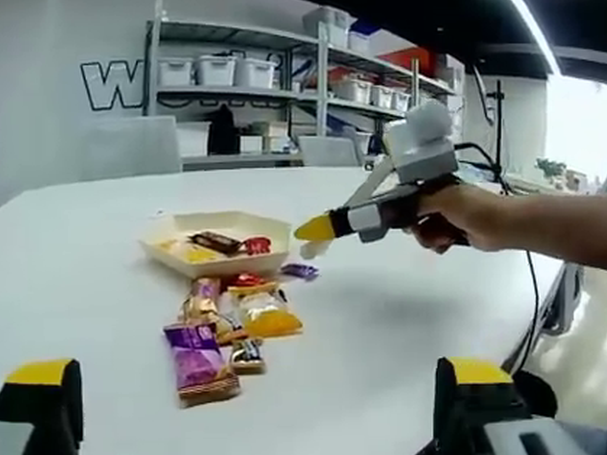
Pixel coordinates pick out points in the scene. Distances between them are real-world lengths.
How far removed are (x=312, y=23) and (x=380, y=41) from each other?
1.35 metres

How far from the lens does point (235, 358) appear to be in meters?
0.21

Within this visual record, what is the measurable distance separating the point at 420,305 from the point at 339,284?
0.10 meters

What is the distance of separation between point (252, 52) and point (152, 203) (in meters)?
2.71

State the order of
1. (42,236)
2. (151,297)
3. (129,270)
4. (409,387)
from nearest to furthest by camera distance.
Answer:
(409,387)
(151,297)
(129,270)
(42,236)

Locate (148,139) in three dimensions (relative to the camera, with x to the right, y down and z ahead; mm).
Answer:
(-666, -389, 1176)

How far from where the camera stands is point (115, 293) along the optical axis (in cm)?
28.7

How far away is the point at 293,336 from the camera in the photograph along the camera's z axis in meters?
0.26

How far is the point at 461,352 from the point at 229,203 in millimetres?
590

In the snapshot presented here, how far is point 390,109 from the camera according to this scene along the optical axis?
10.933 feet

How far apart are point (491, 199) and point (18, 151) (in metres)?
2.86

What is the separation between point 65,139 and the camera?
1924 mm

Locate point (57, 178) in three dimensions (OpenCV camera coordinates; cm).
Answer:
(-204.2, -42.1, 193.6)

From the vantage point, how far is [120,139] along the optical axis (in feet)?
3.59

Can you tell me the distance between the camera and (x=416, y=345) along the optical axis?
0.26 m

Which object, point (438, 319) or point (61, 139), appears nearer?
point (438, 319)

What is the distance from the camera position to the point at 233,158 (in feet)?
7.74

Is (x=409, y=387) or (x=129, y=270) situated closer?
(x=409, y=387)

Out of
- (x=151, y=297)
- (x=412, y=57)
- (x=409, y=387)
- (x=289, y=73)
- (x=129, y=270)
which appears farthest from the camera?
(x=412, y=57)

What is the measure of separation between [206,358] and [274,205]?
20.84 inches

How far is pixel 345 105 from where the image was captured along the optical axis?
2895 millimetres

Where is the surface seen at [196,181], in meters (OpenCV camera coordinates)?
(-0.351, -0.152, 0.961)

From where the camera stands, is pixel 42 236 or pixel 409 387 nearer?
pixel 409 387
